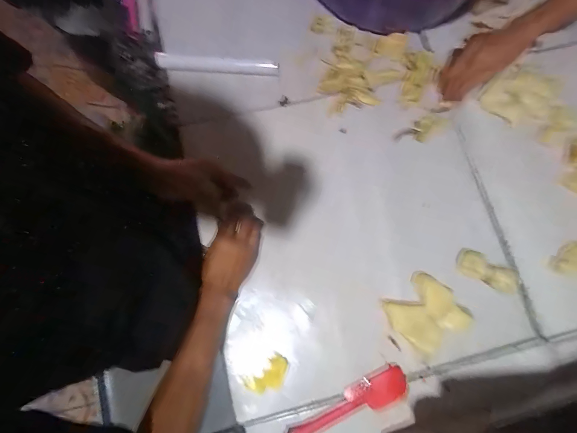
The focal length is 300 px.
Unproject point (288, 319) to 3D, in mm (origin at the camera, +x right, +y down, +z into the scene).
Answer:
(0, 164, 470)

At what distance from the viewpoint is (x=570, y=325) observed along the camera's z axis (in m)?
0.474

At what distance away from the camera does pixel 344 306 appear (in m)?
0.480

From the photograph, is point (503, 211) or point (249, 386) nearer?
point (249, 386)

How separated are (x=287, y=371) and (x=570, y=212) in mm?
537

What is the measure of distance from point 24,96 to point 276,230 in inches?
15.15

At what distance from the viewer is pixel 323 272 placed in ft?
1.622

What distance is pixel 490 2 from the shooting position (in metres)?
0.585

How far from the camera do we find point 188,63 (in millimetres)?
549

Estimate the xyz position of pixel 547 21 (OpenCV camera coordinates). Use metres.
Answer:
(0.406, -0.307, 0.465)

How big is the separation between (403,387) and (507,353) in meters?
0.178

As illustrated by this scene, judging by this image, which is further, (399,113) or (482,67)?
(399,113)

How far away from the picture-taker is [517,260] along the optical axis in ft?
1.635

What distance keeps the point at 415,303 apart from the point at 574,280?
267 millimetres

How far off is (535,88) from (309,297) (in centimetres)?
56.0

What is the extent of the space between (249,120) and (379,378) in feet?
1.584

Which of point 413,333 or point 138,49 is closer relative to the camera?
point 413,333

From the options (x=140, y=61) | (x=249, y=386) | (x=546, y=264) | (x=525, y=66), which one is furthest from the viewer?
(x=140, y=61)

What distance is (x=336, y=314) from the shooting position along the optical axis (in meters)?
0.477

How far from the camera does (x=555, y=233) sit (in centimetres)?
49.4

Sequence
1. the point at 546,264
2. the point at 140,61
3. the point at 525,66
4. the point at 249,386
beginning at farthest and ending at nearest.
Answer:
1. the point at 140,61
2. the point at 525,66
3. the point at 546,264
4. the point at 249,386

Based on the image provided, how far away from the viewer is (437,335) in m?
0.460

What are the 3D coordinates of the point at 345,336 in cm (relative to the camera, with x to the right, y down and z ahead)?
(9.0, 19.0, 46.7)
